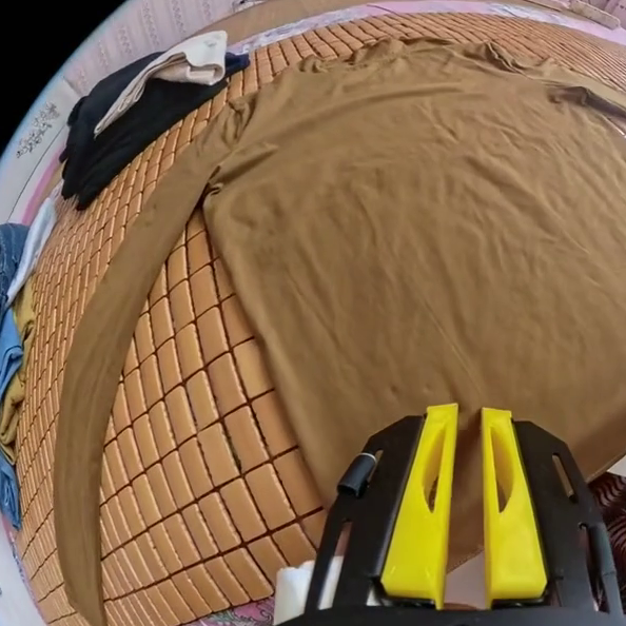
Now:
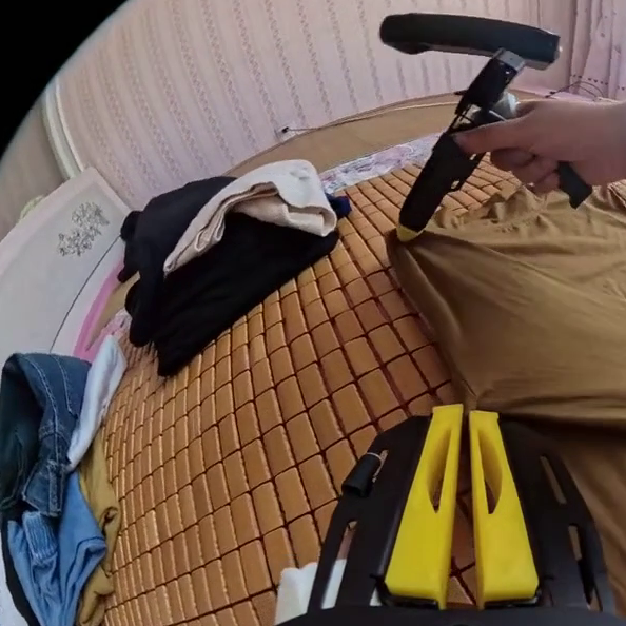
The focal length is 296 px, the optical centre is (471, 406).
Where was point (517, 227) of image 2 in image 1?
[365, 64]
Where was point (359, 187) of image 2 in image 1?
[269, 47]
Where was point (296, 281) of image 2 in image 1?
[182, 120]
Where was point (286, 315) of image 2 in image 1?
[166, 144]
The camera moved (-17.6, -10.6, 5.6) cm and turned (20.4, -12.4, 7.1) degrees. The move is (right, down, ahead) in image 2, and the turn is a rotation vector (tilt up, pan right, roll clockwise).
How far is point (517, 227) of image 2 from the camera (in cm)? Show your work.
Same point in image 1: (365, 64)
Lens distortion: too large to triangulate
Depth ≈ 31.3 cm
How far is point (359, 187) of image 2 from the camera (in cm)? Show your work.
Same point in image 1: (269, 47)
Lens distortion: too large to triangulate
Depth ≈ 42.5 cm
